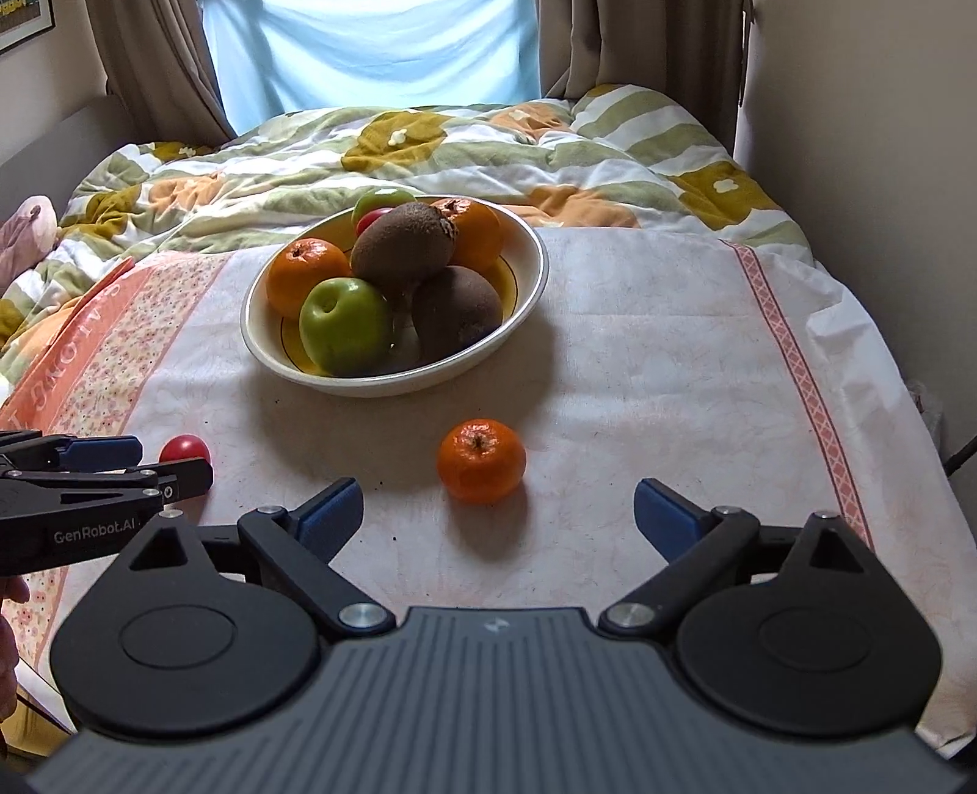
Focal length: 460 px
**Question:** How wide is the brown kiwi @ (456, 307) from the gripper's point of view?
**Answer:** Close to 4.8cm.

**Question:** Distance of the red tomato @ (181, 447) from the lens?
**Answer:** About 20.1cm.

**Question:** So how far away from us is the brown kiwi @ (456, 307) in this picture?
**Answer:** I'd estimate 23.4cm.

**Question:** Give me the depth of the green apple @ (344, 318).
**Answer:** It's 22.2cm away.

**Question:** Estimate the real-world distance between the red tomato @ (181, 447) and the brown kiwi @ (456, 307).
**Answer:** Roughly 17.0cm.

